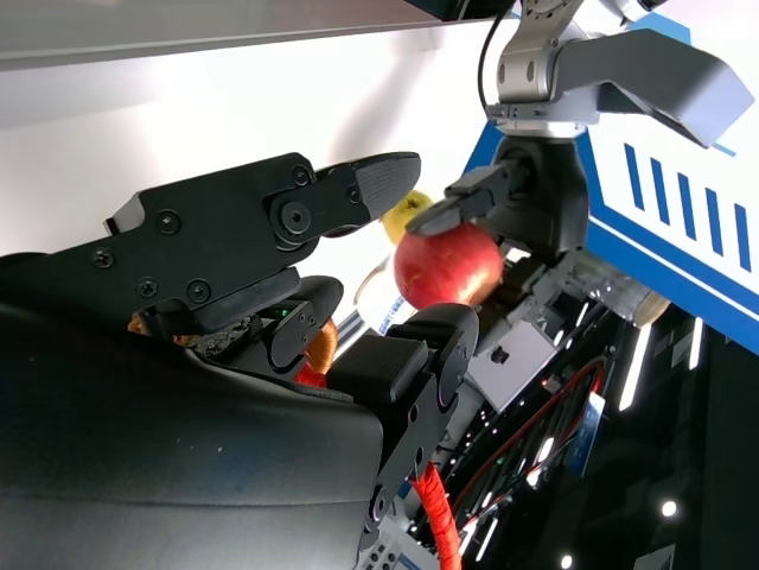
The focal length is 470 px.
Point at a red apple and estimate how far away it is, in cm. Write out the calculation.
Location: (454, 266)
Edge pixels: (395, 271), (502, 260)
Span in the image = sqrt((502 - 395)^2 + (271 - 260)^2) = 108 px
Real span ≈ 7.6 cm
Distance = focal length * real span / span in the image = 470 * 7.6 / 108 = 33.1 cm
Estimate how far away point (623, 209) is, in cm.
117.9
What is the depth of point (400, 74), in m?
0.378
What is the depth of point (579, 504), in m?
4.049
